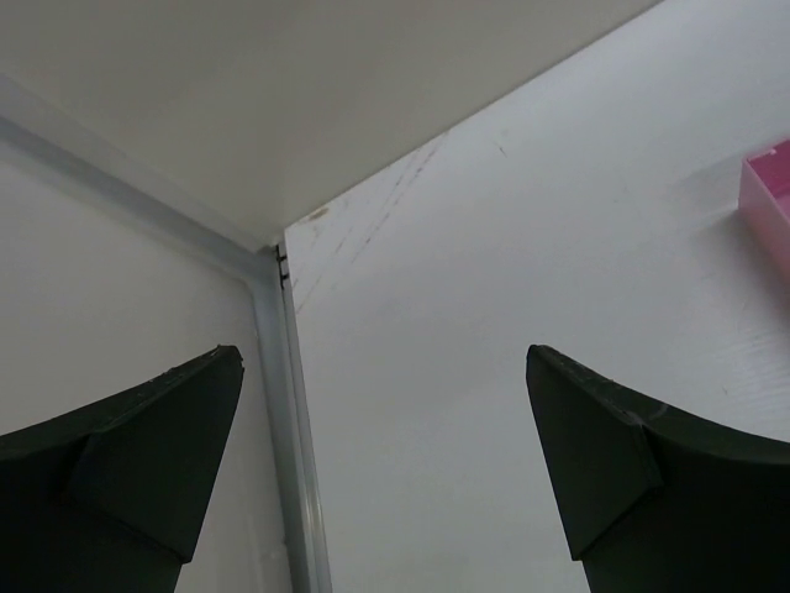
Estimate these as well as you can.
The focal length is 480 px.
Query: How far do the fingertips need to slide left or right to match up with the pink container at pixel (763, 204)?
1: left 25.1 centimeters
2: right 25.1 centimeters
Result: 2
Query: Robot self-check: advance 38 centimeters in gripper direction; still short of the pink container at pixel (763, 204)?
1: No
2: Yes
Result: 1
